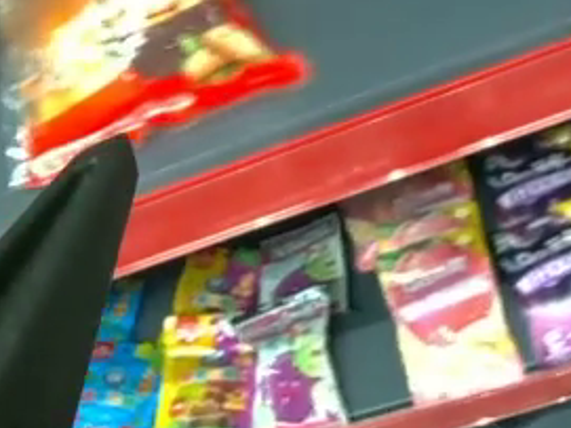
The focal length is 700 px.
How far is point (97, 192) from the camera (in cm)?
11.1
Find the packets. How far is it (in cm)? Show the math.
Location: (449, 277)
Edge pixels: (387, 299), (494, 270)
Size in the image = sqrt((494 - 387)**2 + (299 - 270)**2) = 111 px
Physical size ~ 11.0 cm
Depth = focal length * physical size / size in the image = 700 * 11.0 / 111 = 69.4 cm
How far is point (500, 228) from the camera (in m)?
0.719
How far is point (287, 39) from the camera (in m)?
0.400
